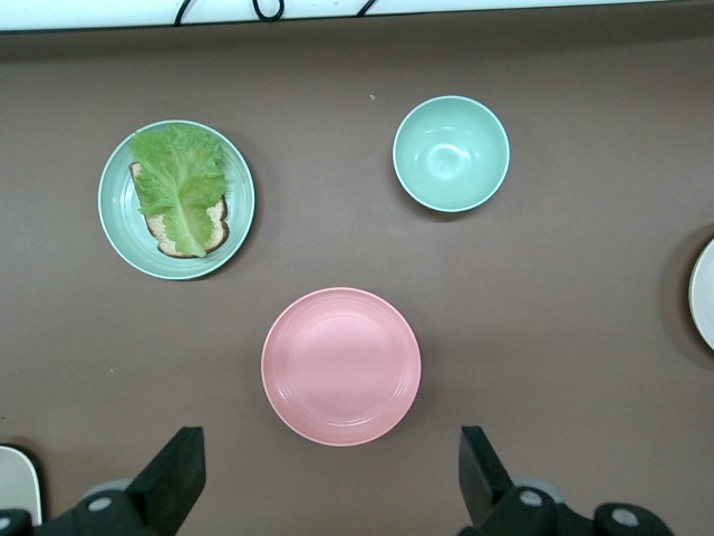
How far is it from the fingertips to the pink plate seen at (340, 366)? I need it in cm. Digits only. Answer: 39.6
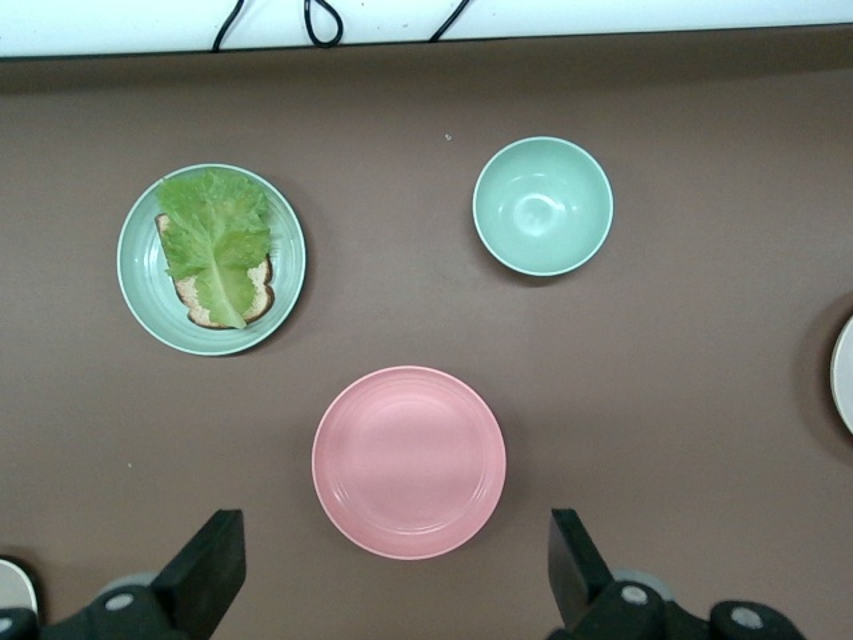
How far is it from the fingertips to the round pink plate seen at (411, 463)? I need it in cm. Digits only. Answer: 39.1
